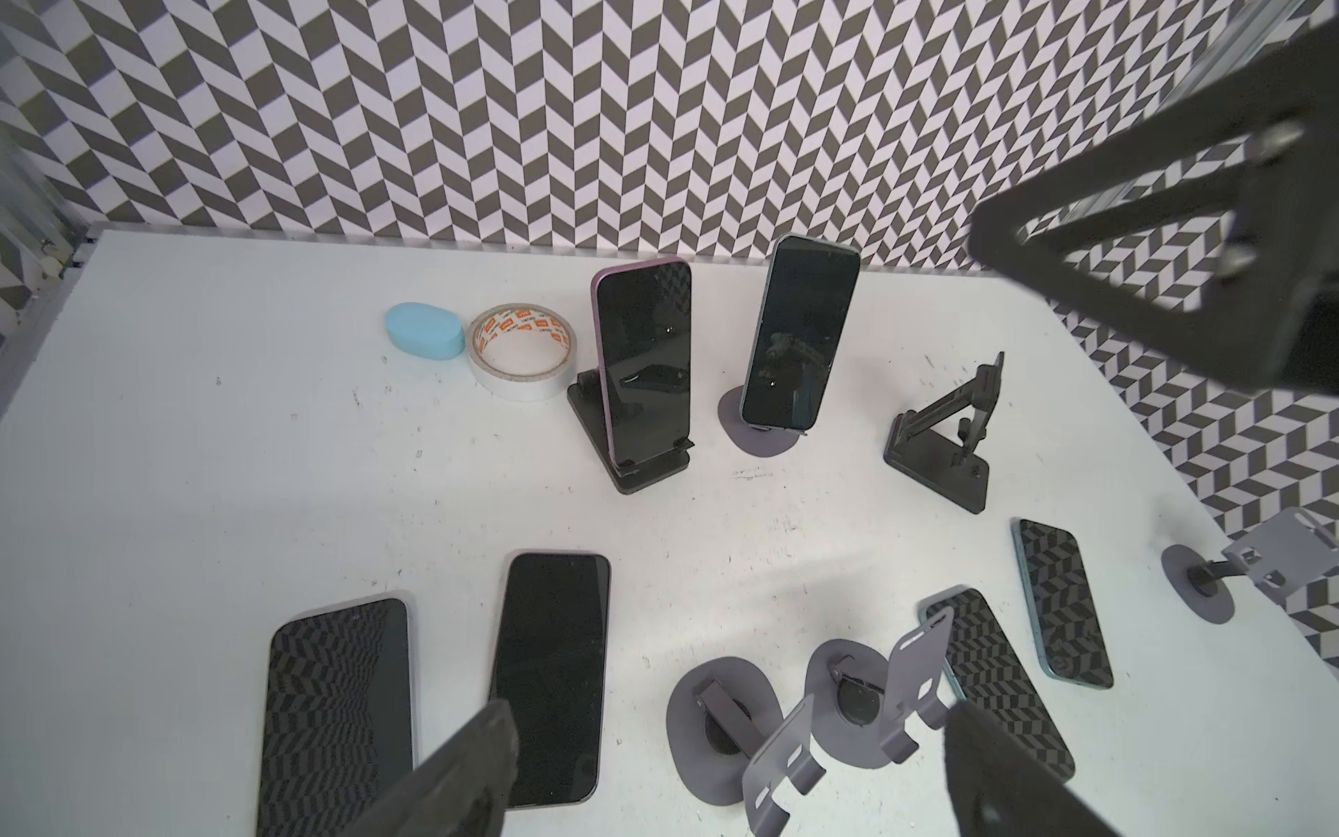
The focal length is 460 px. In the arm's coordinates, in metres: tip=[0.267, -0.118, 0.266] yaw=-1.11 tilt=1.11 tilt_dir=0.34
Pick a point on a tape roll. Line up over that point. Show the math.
Tape roll: pixel (509, 318)
Going straight down, the gripper lands at: (622, 789)
Error right in the picture ≈ -0.149 m
Error up in the picture ≈ 0.350 m
Picture right, in the arm's axes = (cos(yaw), sin(yaw)) = (cos(-1.11), sin(-1.11)) = (0.445, -0.896)
Picture up, in the arm's axes = (-sin(yaw), cos(yaw)) = (0.896, 0.445)
Move = error right × picture right + error up × picture up = -0.149 × (0.445, -0.896) + 0.350 × (0.896, 0.445) = (0.247, 0.289) m
New position = tip + move = (0.267, -0.118) + (0.247, 0.289) = (0.514, 0.171) m
Distance to move = √(0.247² + 0.289²) = 0.380 m
Lined up to begin with (within 0.02 m)? 0.380 ≥ 0.02, so no
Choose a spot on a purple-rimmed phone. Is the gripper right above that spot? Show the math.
Purple-rimmed phone: pixel (639, 294)
Going straight down, the gripper lands at: (622, 789)
Error right in the picture ≈ -0.028 m, after correcting for the viewing angle (in raw pixels, the point is right of the landing spot)
Error up in the picture ≈ 0.249 m
Picture right, in the arm's axes = (cos(yaw), sin(yaw)) = (cos(-1.11), sin(-1.11)) = (0.445, -0.896)
Picture up, in the arm's axes = (-sin(yaw), cos(yaw)) = (0.896, 0.445)
Move = error right × picture right + error up × picture up = -0.028 × (0.445, -0.896) + 0.249 × (0.896, 0.445) = (0.211, 0.136) m
New position = tip + move = (0.267, -0.118) + (0.211, 0.136) = (0.478, 0.018) m
Distance to move = √(0.211² + 0.136²) = 0.251 m
Lined up (within 0.02 m)? 0.251 ≥ 0.02, so no
